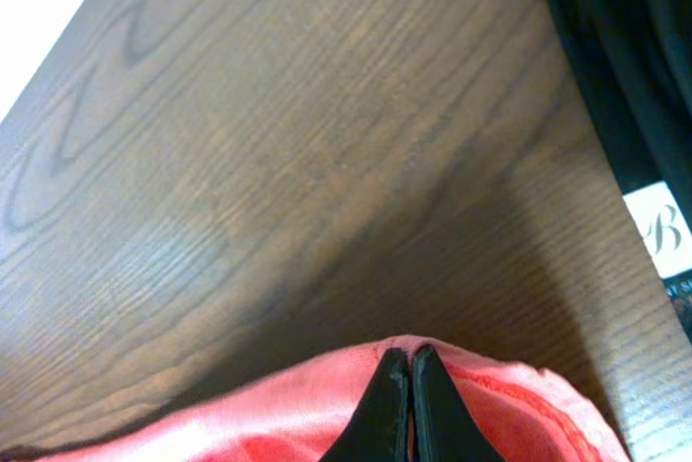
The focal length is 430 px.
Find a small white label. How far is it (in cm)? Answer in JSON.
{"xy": [652, 204], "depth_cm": 17.3}
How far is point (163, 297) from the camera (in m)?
0.31
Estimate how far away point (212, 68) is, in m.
0.29
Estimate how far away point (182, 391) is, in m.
0.30
